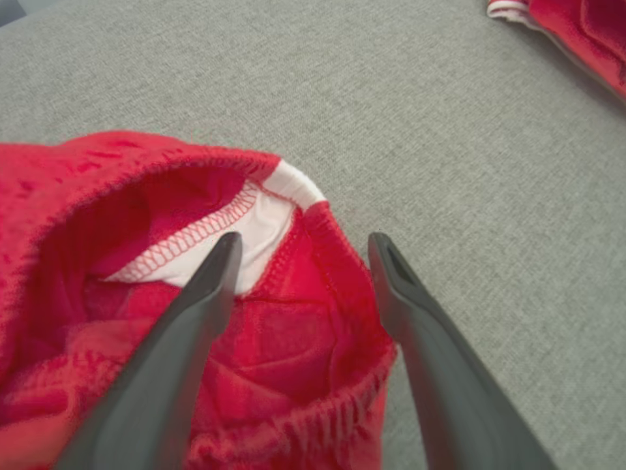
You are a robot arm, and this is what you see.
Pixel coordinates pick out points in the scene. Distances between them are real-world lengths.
A straight line from pixel (175, 64) to pixel (288, 222) would be 105 mm long.
distance from pixel (44, 20) to pixel (217, 100) is roughly 125 mm
Along the camera's viewing axis, pixel (217, 100) is 140 mm out.
From where the picture was taken, pixel (332, 159) is about 133 mm away.
Of the two, pixel (44, 20) and pixel (288, 222), the one nearest the camera is pixel (288, 222).
